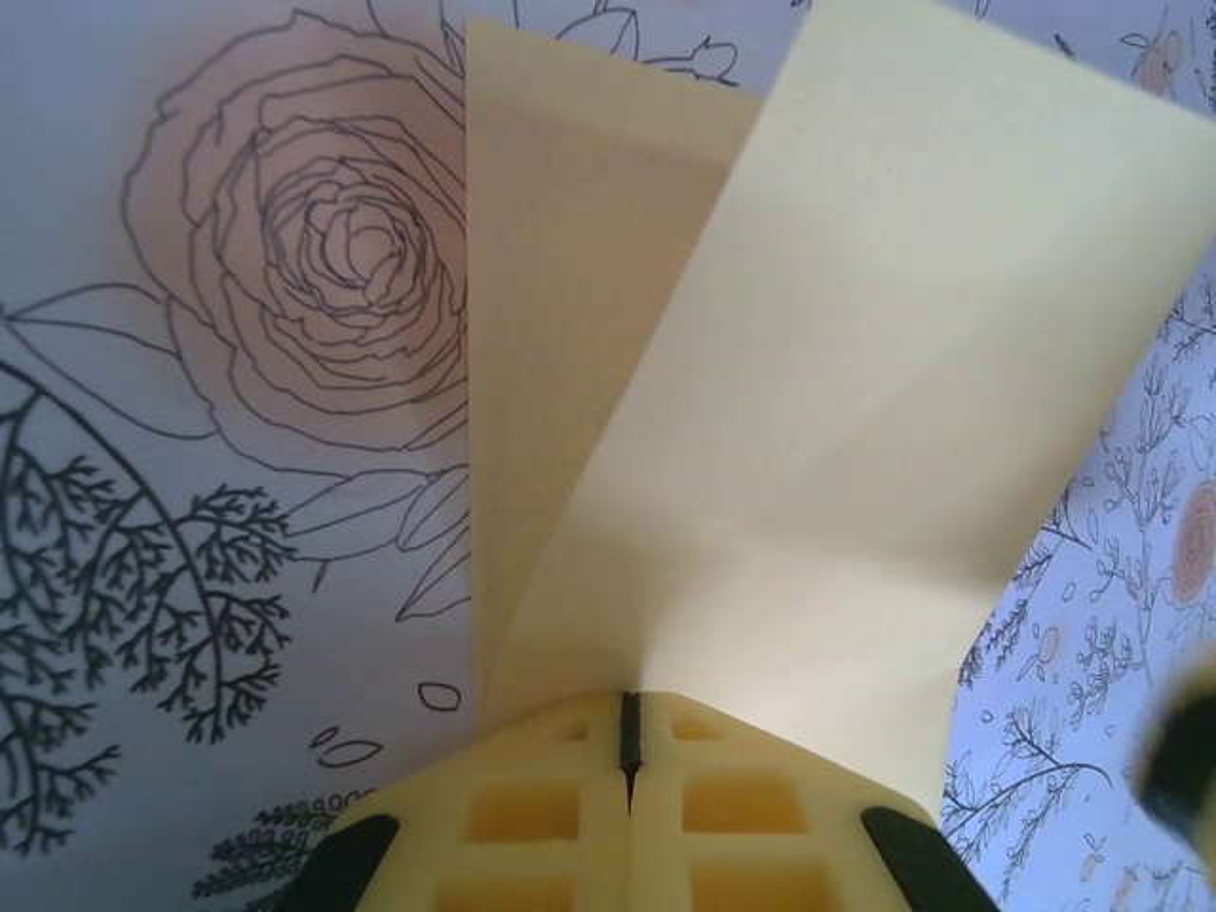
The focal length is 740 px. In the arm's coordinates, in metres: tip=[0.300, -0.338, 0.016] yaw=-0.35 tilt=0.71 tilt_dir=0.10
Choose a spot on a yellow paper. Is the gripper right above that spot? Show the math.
Yellow paper: at (576, 255)
Going straight down, the gripper lands at: (618, 721)
Gap right in the image: about -0.006 m
Gap up in the image: about 0.058 m
Image right, in the arm's axes = (cos(yaw), sin(yaw)) = (cos(-0.35), sin(-0.35)) = (0.939, -0.343)
Image up, in the arm's axes = (-sin(yaw), cos(yaw)) = (0.343, 0.939)
Move = gap right * image right + gap up * image up = -0.006 * (0.939, -0.343) + 0.058 * (0.343, 0.939) = (0.014, 0.057) m
New position = tip + move = (0.300, -0.338) + (0.014, 0.057) = (0.314, -0.281) m
Length of the move = sqrt(0.014^2 + 0.057^2) = 0.059 m
Lined up (within 0.02 m)? 0.059 >= 0.02, so no
